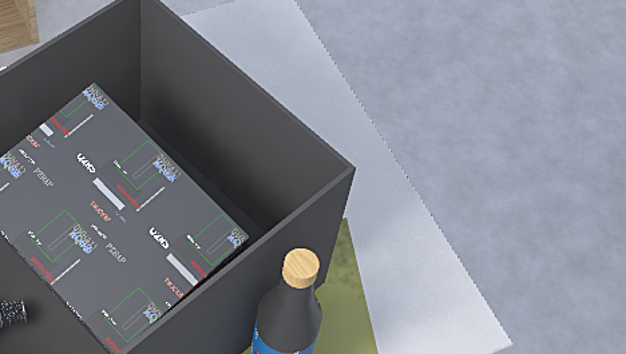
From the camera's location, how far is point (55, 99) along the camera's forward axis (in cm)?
113.9

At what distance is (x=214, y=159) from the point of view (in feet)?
4.02

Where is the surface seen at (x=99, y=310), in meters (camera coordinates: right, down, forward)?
(-0.190, 0.119, 0.990)

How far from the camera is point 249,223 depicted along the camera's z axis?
4.068 ft

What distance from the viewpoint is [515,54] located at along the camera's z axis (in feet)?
8.53

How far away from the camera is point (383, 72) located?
2.52 metres

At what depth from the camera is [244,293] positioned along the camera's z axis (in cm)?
102.8

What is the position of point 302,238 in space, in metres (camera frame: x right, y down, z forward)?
(-0.010, 0.058, 1.053)

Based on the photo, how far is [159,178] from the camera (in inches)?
40.95

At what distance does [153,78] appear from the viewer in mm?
1219

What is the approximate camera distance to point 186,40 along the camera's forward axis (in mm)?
1117

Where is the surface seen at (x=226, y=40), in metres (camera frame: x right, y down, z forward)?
(-0.108, -0.170, 1.390)
